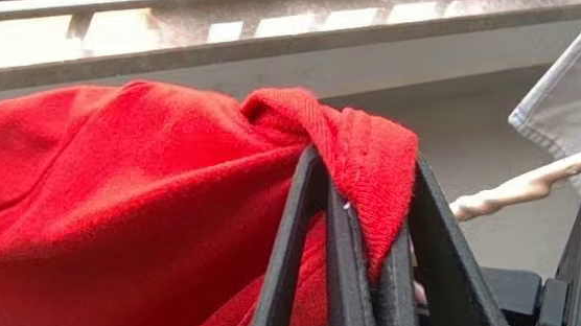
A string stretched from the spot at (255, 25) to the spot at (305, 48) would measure 9.1 centimeters.
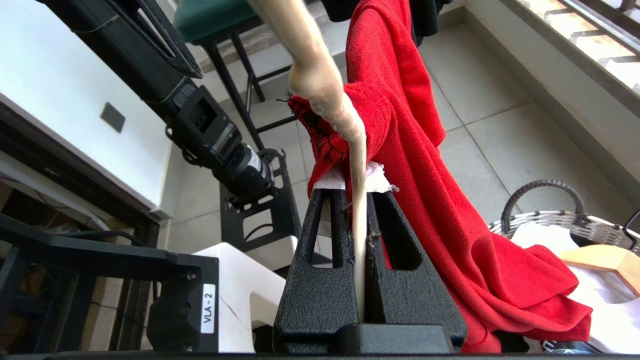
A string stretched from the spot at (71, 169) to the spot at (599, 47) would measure 165.9 centimeters.
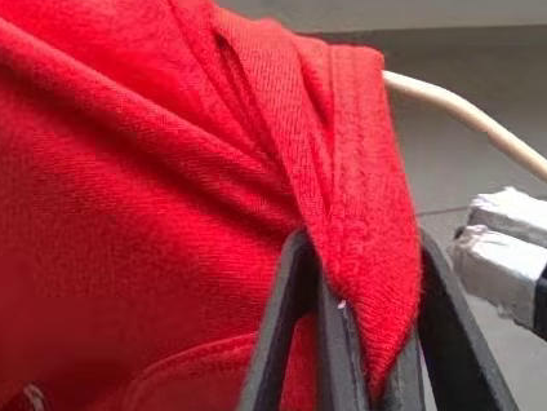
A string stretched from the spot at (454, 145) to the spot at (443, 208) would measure 10.5 centimeters.
